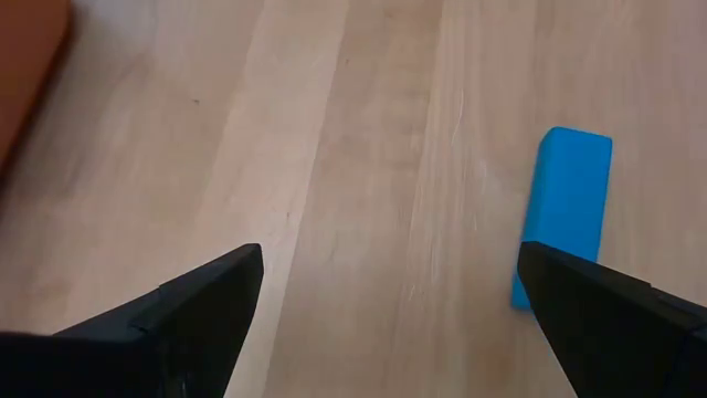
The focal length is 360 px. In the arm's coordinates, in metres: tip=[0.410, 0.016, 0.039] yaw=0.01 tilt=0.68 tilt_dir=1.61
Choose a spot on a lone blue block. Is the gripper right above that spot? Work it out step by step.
Lone blue block: pixel (564, 210)
Where the gripper would land: (383, 280)
Gap right in the image: about 0.069 m
Gap up in the image: about 0.023 m
Image right, in the arm's axes = (cos(yaw), sin(yaw)) = (cos(0.01), sin(0.01)) = (1.000, 0.010)
Image up, in the arm's axes = (-sin(yaw), cos(yaw)) = (-0.010, 1.000)
Move = gap right * image right + gap up * image up = 0.069 * (1.000, 0.010) + 0.023 * (-0.010, 1.000) = (0.069, 0.024) m
Target = tip + move = (0.410, 0.016) + (0.069, 0.024) = (0.479, 0.040) m
Length of the move = sqrt(0.069^2 + 0.024^2) = 0.073 m
Lined up (within 0.02 m)? 0.073 >= 0.02, so no
